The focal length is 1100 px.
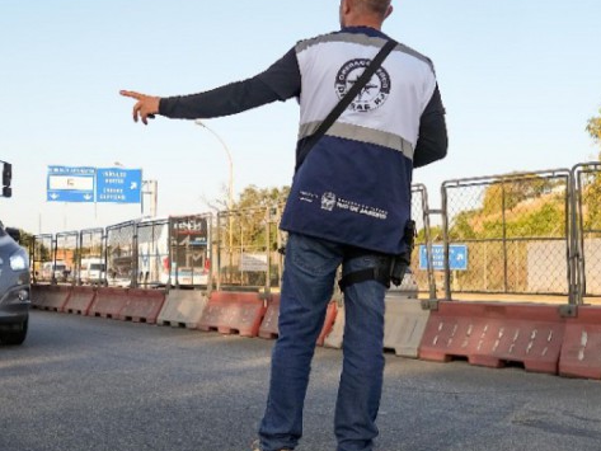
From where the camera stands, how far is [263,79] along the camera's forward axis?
15.0 ft

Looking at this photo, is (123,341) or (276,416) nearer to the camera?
(276,416)

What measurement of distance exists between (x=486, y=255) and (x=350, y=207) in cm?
831

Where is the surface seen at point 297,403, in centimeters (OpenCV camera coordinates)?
(-2, 70, 451)

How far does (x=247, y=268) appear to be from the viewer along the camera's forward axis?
55.0 feet

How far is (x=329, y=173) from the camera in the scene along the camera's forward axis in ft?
14.7

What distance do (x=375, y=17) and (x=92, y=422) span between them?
287 centimetres

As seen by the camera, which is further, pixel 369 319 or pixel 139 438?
pixel 139 438

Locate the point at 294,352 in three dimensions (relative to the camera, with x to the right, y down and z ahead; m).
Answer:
(-0.03, 0.51, 4.58)

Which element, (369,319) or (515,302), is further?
(515,302)

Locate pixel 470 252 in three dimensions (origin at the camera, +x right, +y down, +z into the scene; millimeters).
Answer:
(1826, 274, 12539)

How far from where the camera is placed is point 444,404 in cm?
748

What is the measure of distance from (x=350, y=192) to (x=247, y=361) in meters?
6.28

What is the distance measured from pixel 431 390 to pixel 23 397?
117 inches

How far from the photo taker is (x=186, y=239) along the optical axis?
18.9 meters

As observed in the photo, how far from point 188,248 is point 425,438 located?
13.1 meters

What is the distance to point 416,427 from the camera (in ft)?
20.8

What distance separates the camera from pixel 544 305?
1063 cm

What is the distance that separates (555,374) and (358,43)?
615 cm

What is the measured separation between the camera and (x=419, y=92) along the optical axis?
466cm

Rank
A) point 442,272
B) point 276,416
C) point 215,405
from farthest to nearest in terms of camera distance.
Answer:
point 442,272
point 215,405
point 276,416

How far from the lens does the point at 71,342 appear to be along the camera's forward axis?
12686 millimetres

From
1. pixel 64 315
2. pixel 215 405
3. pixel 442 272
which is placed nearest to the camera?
pixel 215 405
